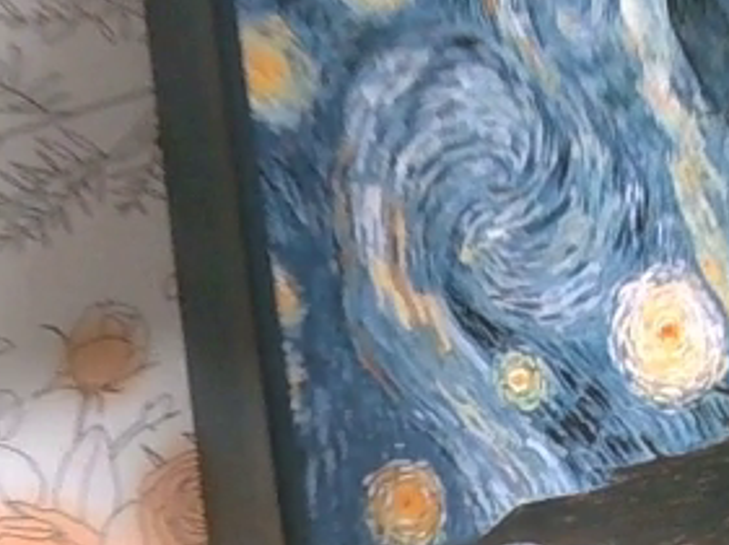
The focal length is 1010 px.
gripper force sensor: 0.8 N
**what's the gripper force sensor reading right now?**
it's reading 0.8 N.

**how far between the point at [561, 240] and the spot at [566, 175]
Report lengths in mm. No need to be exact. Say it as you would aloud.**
eleven millimetres

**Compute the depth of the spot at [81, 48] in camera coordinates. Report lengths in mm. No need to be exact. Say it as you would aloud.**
two hundred twenty-eight millimetres

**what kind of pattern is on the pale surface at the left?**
sketchy flowers and leafy sprigs

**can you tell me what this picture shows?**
it's a close-up of a starry night style picture with a dark border, next to a pale surface.

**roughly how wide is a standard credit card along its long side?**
it's about 8.6 centimetres along the long side.

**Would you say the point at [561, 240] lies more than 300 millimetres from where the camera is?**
no

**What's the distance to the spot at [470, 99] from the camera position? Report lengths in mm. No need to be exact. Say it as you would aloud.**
one hundred sixty-seven millimetres

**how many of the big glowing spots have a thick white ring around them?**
just one

